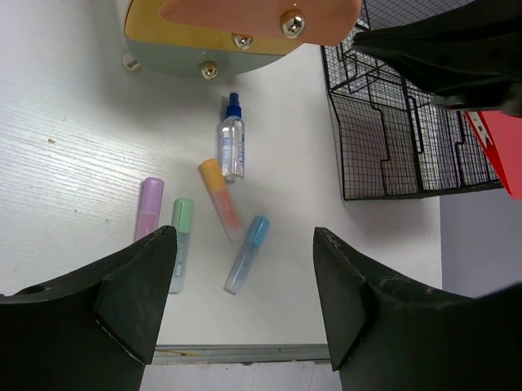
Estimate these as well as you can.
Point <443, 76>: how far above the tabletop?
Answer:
298 mm
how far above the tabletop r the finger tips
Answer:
270 mm
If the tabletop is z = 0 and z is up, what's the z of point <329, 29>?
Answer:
207 mm
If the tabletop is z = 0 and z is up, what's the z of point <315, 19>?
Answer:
212 mm
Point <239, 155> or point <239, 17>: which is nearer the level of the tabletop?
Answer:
point <239, 155>
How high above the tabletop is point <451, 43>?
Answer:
316 mm
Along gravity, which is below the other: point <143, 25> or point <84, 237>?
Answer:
point <84, 237>
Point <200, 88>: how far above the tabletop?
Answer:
0 mm
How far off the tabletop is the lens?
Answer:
397 mm
